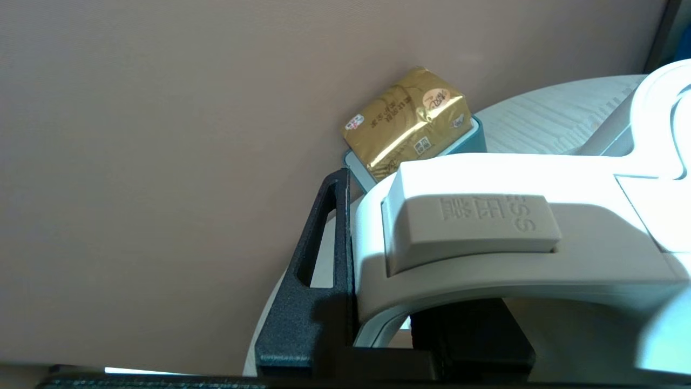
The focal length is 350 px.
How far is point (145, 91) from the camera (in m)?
0.34
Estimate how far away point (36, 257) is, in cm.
40.5
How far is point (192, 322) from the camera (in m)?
0.63
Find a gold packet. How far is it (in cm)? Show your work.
Location: (408, 121)
Edge pixels: (357, 157), (458, 91)
Span in pixels = sqrt((458 - 357)^2 + (157 - 91)^2) = 121 px
Physical span ≈ 13.7 cm
Distance = focal length * physical span / span in pixels = 350 * 13.7 / 121 = 39.6 cm
